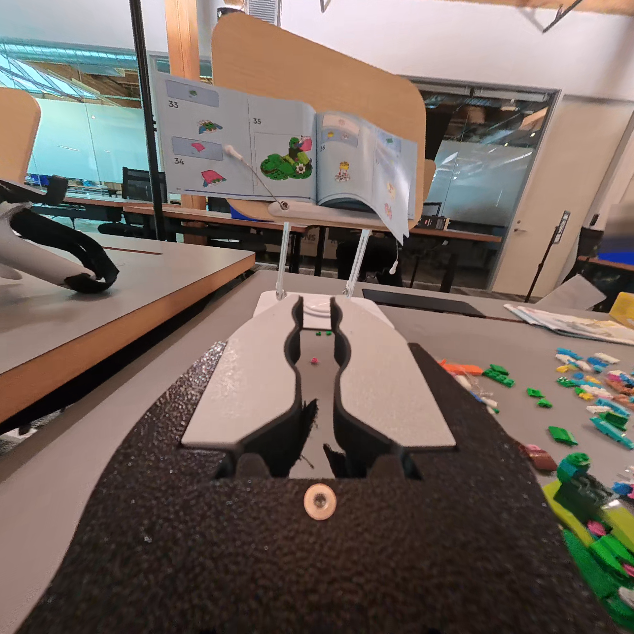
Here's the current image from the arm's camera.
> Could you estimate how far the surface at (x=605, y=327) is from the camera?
559 mm
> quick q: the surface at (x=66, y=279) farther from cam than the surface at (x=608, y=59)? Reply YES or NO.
NO
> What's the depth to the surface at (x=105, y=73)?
3586 mm
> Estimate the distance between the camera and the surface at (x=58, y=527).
138 mm
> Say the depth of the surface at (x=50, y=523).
139 mm
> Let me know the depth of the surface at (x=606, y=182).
3370 mm
